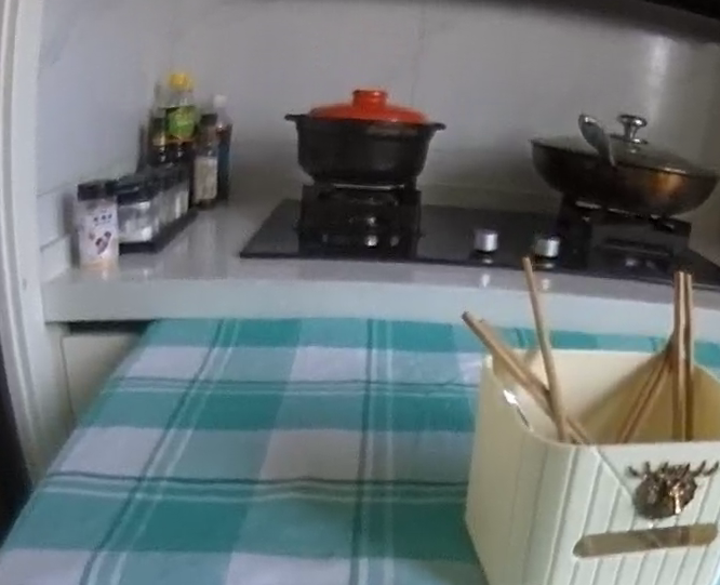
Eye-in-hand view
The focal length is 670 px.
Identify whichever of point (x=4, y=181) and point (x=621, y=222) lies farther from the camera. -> Point (x=621, y=222) is the more distant one.
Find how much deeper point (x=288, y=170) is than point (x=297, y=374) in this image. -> Depth difference is 660 millimetres.
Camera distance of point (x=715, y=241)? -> About 1295 millimetres.
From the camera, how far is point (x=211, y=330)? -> It's roughly 784 millimetres from the lens.
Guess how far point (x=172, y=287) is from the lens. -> Looks like 806 millimetres.
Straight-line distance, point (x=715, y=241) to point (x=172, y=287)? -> Straight line: 1099 millimetres.
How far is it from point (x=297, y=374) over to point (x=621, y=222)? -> About 620 millimetres, straight-line.
